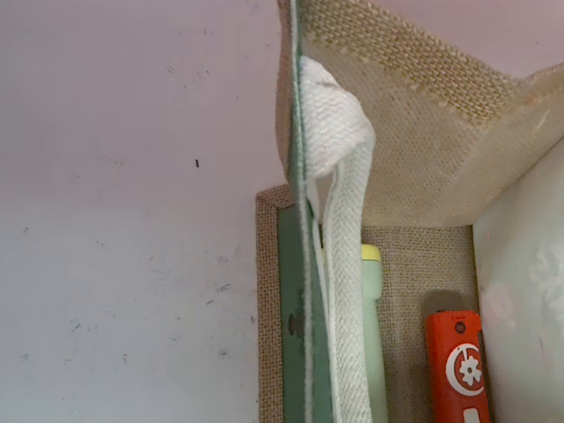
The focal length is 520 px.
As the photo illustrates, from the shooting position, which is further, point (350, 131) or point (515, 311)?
point (515, 311)

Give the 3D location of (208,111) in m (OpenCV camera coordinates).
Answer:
(-0.045, -0.066, 0.406)

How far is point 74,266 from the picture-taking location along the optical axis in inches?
14.63

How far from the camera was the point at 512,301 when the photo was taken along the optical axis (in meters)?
0.318

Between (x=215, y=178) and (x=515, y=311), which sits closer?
(x=515, y=311)

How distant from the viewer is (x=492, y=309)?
1.112ft

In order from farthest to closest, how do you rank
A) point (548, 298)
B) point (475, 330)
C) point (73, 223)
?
point (73, 223)
point (475, 330)
point (548, 298)

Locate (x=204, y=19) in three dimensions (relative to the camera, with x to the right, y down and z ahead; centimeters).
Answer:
(-5.0, -13.3, 42.9)

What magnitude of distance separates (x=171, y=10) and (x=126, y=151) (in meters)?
0.108

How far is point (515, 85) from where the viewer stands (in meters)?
0.181

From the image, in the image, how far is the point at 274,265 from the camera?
0.374 metres

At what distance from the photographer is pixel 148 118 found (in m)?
0.402

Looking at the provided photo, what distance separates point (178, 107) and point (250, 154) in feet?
0.184

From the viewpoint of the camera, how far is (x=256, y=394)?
35.1 cm

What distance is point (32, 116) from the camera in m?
0.399

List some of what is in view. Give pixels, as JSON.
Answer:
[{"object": "white handle", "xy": [348, 238]}]

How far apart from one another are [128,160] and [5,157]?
0.209 feet

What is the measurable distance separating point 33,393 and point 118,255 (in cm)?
8.0
